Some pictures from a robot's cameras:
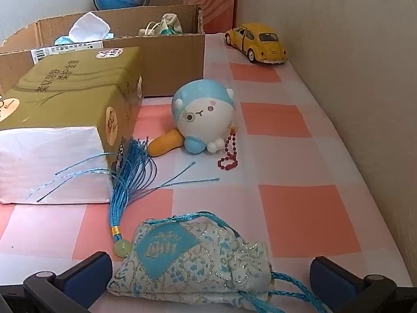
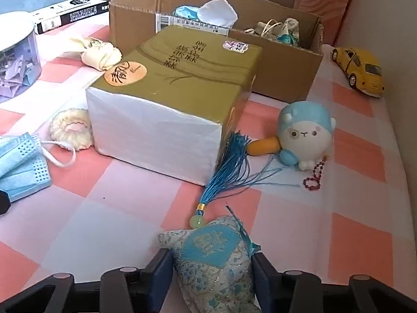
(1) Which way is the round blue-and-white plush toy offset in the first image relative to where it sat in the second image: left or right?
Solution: left
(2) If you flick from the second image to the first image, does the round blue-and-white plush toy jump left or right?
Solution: left
